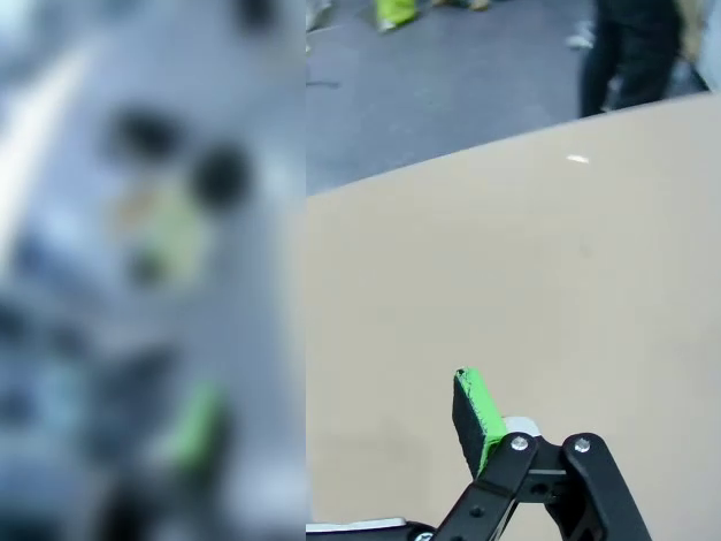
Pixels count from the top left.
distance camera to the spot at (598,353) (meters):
0.396
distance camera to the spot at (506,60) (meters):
1.859
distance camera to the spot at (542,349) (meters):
0.419
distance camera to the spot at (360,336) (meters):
0.484
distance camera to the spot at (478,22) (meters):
2.050
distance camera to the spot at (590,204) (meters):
0.466
